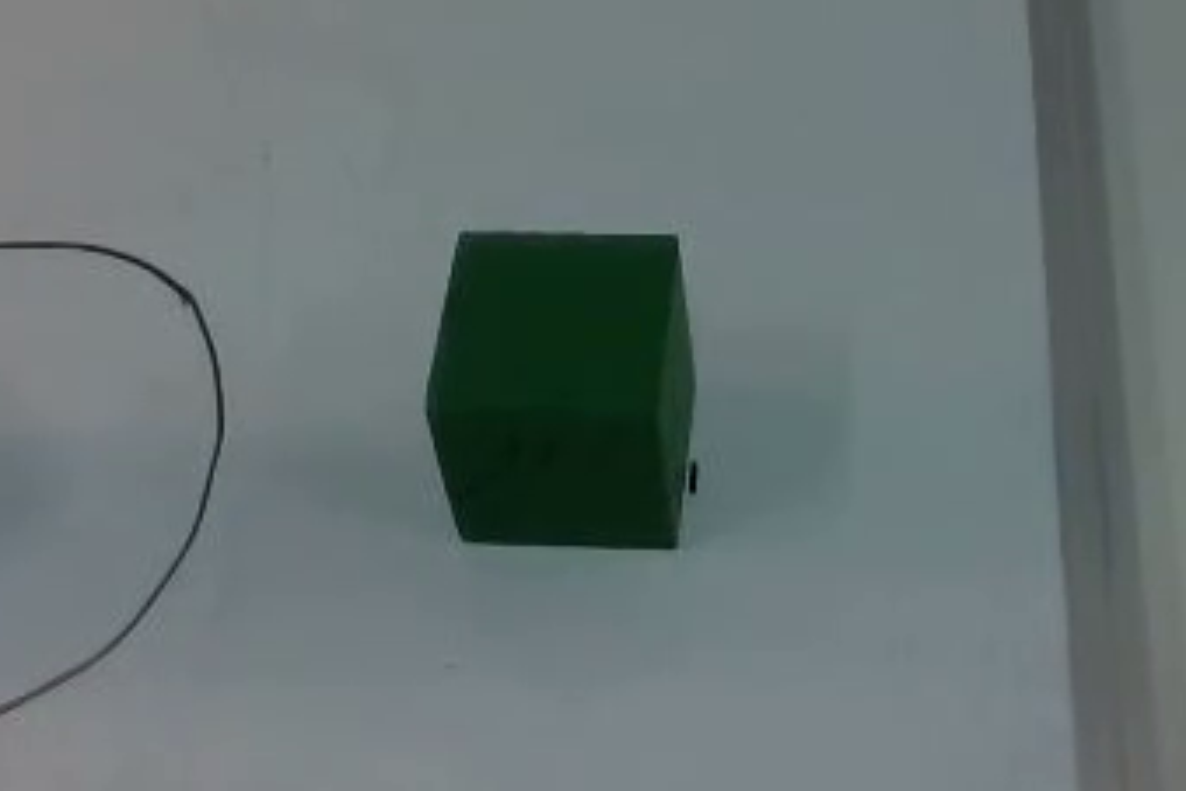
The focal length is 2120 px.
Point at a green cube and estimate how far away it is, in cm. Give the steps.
Pixel: (561, 386)
Endpoints: (561, 236), (561, 544)
Span in the image = 544 - 236 = 308 px
Physical span ≈ 6.7 cm
Distance = focal length * physical span / span in the image = 2120 * 6.7 / 308 = 46.1 cm
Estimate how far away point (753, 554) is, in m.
0.464
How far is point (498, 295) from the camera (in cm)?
44.9
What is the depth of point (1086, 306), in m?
0.505
